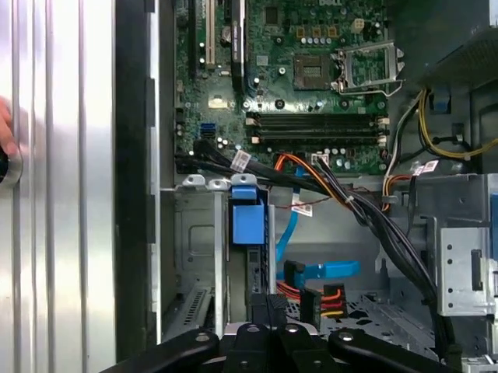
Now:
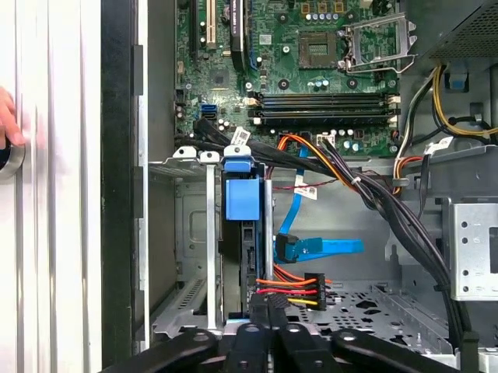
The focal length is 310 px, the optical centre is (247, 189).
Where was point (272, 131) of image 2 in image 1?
[269, 150]
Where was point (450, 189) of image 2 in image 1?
[435, 209]
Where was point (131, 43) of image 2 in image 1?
[143, 78]
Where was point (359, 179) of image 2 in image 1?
[352, 198]
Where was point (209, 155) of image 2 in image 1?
[217, 183]
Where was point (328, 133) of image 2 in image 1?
[322, 152]
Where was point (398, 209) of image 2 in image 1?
[388, 227]
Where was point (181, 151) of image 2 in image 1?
[191, 179]
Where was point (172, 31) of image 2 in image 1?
[171, 50]
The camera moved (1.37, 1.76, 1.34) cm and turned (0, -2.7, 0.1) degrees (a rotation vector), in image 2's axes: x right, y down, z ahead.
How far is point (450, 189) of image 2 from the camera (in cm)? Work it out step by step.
Match in image 1: (435, 209)
Lens distortion: small
Without the rotation = (435, 209) rotated by (0, 2.7, -0.1) degrees = (456, 209)
Disparity in y = 209 − 189 = 20 px
Pixels from centre = 209 − 189 = 20 px
Depth = (focal length × move down − pixels from centre × move ahead) ÷ disparity = (310 × 1.76 − 20 × 1.34) ÷ 20 = (545.6 − 26.8) ÷ 20 = 518.8 ÷ 20 = 25.9 cm
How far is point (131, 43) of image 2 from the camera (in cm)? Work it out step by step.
Match in image 1: (143, 78)
Lens distortion: small
Without the rotation = (143, 78) rotated by (0, 2.7, -0.1) degrees = (159, 80)
Disparity in y = 80 − 43 = 37 px
Pixels from centre = 80 − 189 = -109 px
Depth = (focal length × move down − pixels from centre × move ahead) ÷ disparity = (310 × 1.76 − (-109) × 1.34) ÷ 37 = (545.6 − (-146.06)) ÷ 37 = 691.66 ÷ 37 = 18.7 cm
